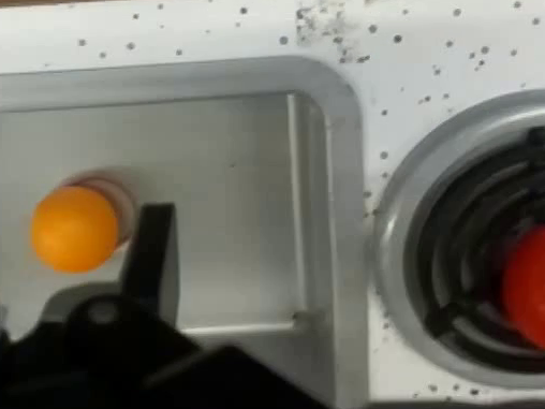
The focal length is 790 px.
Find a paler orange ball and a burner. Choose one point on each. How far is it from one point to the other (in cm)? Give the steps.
Paler orange ball: pixel (75, 224), depth ≈ 38.4 cm
Burner: pixel (519, 192), depth ≈ 31.5 cm
Offset in the image plane ≈ 19.5 cm
Depth offset = 38.4 - 31.5 = 6.9 cm
Total distance = sqrt(offset in the image plane^2 + depth offset^2) = sqrt(19.5^2 + 6.9^2) = 20.7 cm
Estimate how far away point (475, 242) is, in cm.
32.3
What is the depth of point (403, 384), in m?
0.361
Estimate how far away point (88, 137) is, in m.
0.405
